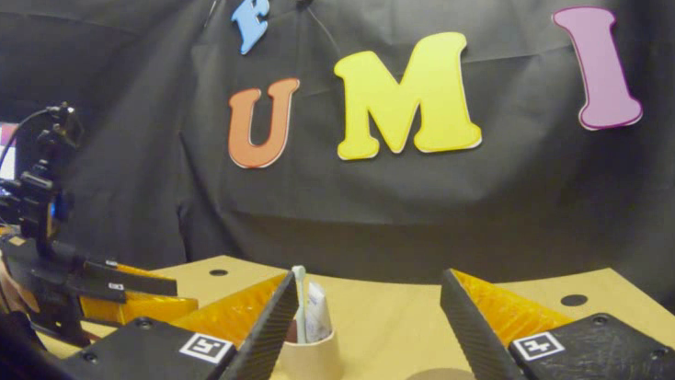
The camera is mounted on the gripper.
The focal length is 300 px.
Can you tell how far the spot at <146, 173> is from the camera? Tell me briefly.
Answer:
The spot at <146, 173> sits about 1.107m away.
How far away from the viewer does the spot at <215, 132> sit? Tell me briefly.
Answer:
Close to 1.095m.
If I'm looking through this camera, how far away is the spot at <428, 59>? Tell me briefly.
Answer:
Approximately 0.629m.
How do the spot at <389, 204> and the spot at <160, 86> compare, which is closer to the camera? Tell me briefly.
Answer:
Should be the spot at <389, 204>.
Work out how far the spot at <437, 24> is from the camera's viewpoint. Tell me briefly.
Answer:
0.616m.
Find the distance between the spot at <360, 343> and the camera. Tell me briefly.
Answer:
Roughly 0.428m from the viewpoint.
